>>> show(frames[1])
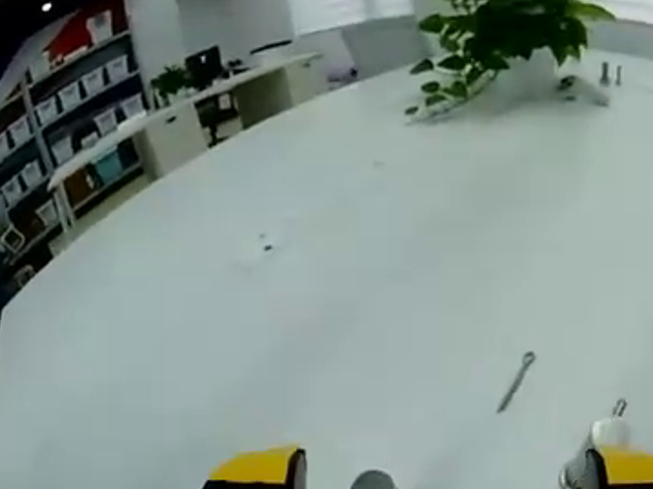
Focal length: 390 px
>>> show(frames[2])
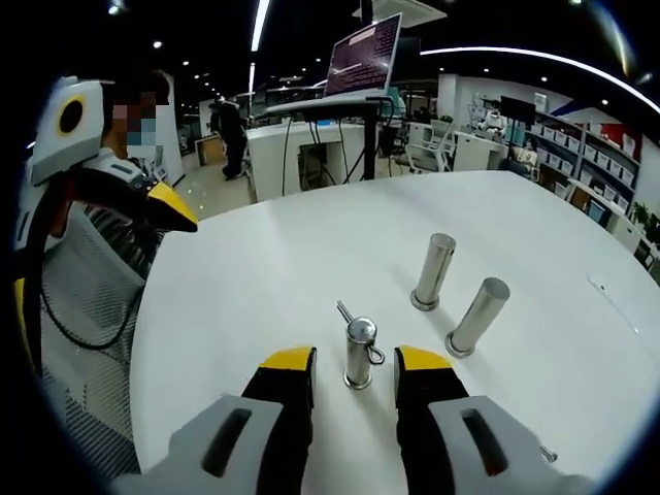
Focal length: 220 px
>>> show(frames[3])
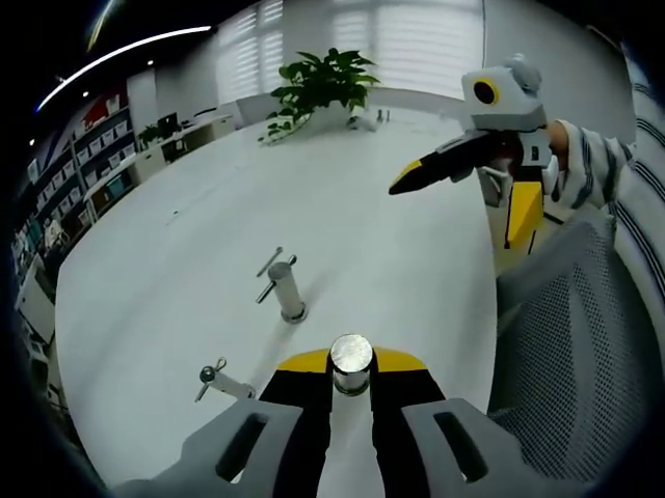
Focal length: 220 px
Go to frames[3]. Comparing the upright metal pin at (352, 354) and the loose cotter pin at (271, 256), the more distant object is the loose cotter pin.
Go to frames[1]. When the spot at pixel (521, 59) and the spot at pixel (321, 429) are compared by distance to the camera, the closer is the spot at pixel (321, 429).
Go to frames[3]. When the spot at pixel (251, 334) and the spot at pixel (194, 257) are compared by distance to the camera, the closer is the spot at pixel (251, 334).
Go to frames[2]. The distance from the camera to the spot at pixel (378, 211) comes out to 0.321 meters.
